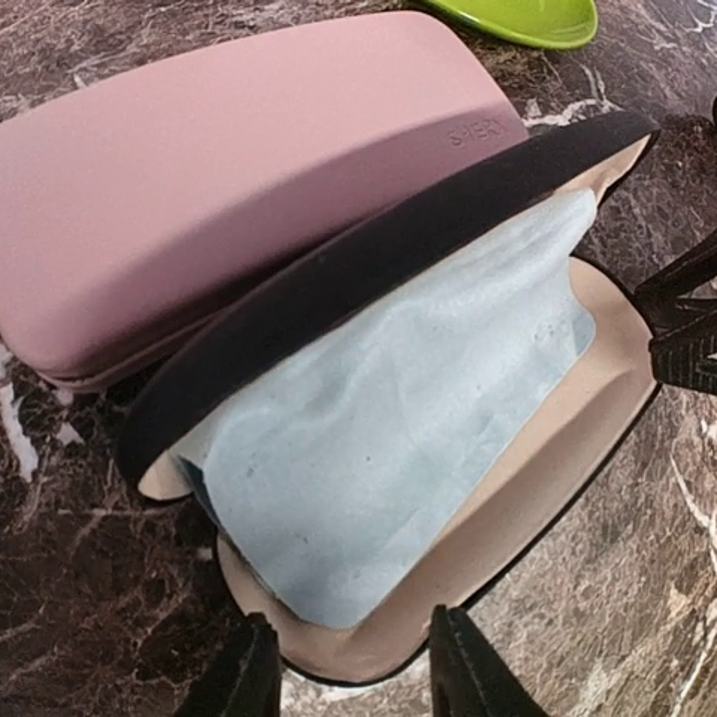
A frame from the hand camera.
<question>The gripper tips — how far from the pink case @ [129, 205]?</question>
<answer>103 millimeters.</answer>
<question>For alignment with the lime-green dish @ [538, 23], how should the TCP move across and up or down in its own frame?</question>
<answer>Right by 94 millimeters, up by 158 millimeters.</answer>
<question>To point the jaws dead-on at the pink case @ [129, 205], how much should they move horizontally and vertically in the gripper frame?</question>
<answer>Left by 51 millimeters, up by 76 millimeters.</answer>
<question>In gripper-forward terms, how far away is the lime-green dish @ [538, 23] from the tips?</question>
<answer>195 millimeters.</answer>
